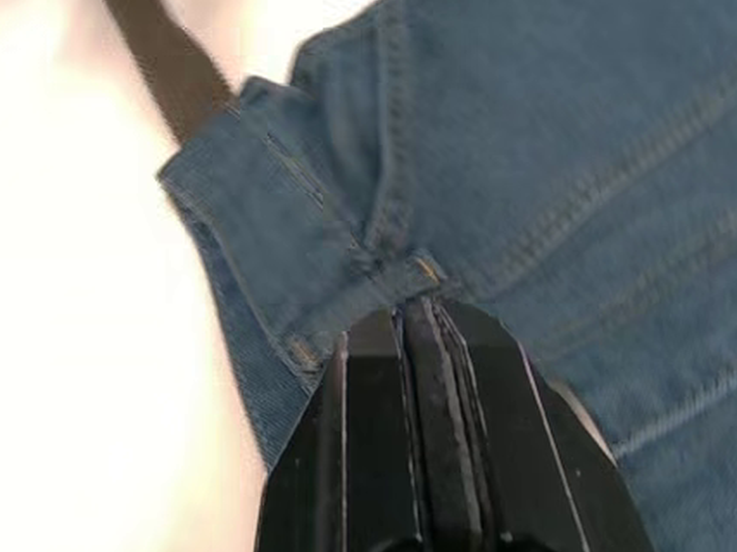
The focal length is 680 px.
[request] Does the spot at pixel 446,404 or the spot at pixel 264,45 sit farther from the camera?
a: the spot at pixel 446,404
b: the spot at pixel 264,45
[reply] b: the spot at pixel 264,45
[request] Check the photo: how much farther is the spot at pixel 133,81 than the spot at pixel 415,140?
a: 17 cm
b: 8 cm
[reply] b: 8 cm
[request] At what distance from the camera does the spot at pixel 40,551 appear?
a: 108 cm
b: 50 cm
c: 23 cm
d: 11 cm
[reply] c: 23 cm
